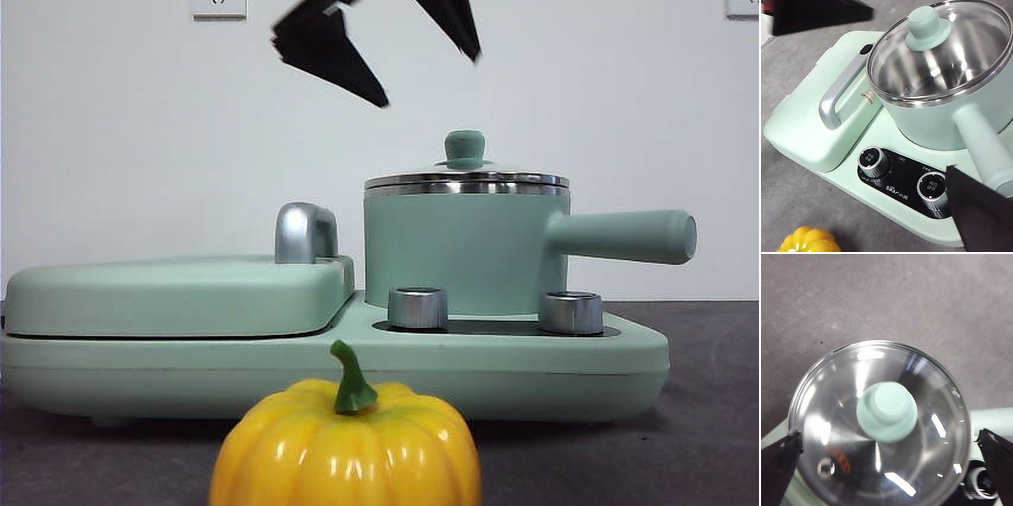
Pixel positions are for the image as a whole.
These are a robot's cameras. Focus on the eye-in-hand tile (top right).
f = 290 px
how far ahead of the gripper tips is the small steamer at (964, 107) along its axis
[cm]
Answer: about 15.0cm
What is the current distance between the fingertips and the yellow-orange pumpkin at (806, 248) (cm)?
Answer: about 25.7cm
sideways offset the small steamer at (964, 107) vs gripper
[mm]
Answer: right 103mm
